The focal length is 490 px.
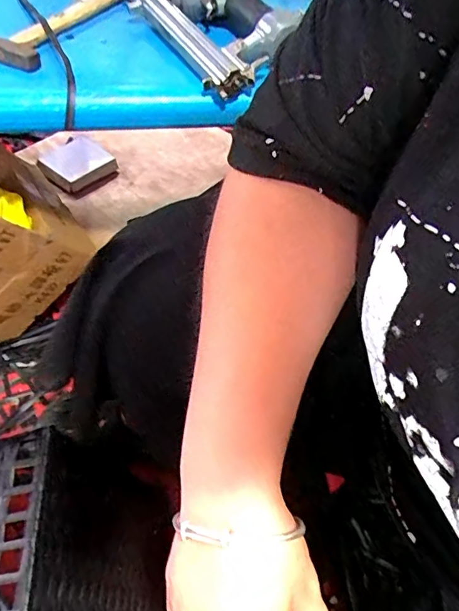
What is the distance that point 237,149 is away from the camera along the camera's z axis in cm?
30.8

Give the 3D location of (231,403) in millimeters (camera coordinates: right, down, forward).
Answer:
(1, 51, 251)

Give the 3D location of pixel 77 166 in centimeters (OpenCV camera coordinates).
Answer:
(-35.4, -32.3, 114.2)

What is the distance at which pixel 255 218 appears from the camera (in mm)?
290

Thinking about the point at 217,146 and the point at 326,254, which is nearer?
the point at 326,254

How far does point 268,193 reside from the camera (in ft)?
0.952

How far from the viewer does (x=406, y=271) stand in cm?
22.6

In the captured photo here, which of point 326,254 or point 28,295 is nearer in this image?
point 326,254

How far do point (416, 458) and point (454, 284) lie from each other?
9.7 cm

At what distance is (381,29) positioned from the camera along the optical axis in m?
0.223

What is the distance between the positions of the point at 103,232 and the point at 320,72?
77.6 cm

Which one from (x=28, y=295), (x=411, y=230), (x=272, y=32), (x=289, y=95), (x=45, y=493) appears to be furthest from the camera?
(x=28, y=295)

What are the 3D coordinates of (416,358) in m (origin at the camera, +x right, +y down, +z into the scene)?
(0.084, 0.024, 0.223)

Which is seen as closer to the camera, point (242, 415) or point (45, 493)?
point (242, 415)

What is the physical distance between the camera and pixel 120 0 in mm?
690

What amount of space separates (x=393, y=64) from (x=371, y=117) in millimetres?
28

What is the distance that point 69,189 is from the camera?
1.025m

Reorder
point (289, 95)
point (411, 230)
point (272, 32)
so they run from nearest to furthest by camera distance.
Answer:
point (411, 230) < point (289, 95) < point (272, 32)

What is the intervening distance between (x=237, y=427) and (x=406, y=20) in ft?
0.654

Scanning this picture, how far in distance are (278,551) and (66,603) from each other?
0.335 m

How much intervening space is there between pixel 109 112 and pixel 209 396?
40.1 cm

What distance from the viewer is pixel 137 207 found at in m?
1.019

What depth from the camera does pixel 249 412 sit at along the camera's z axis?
25.3 centimetres
